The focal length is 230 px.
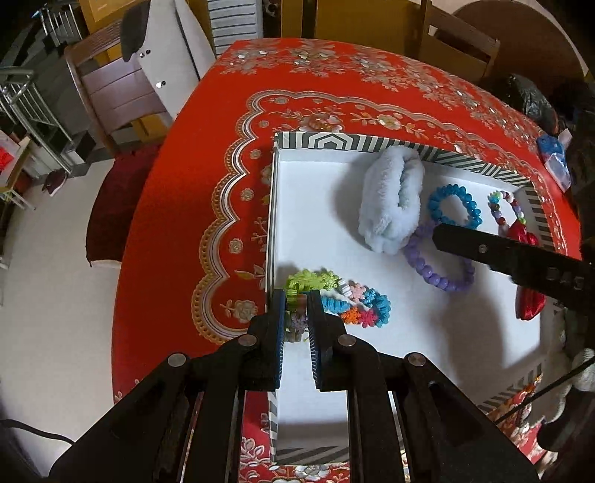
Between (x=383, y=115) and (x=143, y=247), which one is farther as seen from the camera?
(x=383, y=115)

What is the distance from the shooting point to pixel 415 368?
6.2 cm

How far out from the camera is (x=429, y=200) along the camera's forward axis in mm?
182

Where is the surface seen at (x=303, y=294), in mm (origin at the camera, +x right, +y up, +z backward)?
(5, -32, -140)

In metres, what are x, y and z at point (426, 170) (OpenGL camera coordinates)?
(0.128, 0.071, -0.189)

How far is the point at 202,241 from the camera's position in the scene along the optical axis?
16.6 centimetres

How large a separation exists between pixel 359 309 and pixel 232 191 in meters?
0.135

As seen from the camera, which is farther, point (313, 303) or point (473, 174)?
point (473, 174)

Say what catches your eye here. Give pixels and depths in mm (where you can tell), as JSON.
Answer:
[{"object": "multicoloured braided bracelet", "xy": [356, 302]}, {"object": "chair", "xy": [111, 93]}, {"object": "red patterned tablecloth", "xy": [207, 193], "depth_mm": 182}]

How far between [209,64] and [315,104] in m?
0.528

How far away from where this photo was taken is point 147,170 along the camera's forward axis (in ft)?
1.862

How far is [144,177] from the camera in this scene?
0.557 metres

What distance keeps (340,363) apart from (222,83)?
0.336 meters

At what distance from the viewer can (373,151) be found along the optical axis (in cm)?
17.6

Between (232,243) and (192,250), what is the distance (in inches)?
1.29

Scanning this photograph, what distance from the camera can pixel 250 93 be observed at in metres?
0.236

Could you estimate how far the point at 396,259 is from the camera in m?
0.163

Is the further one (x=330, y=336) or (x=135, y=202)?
(x=135, y=202)
